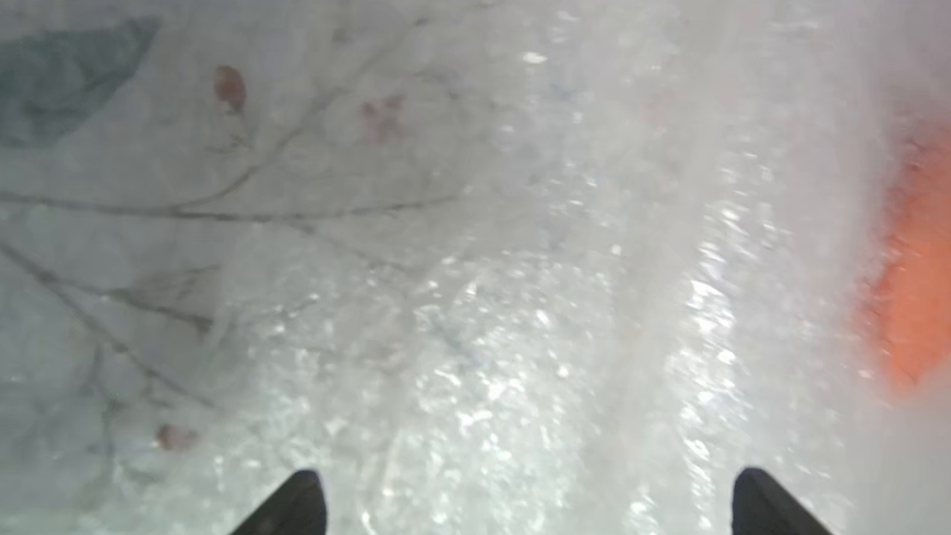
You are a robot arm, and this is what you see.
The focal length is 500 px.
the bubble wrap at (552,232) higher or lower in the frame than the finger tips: higher
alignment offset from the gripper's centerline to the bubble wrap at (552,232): right by 0.003 m / up by 0.014 m
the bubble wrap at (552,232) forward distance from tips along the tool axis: 0.069 m
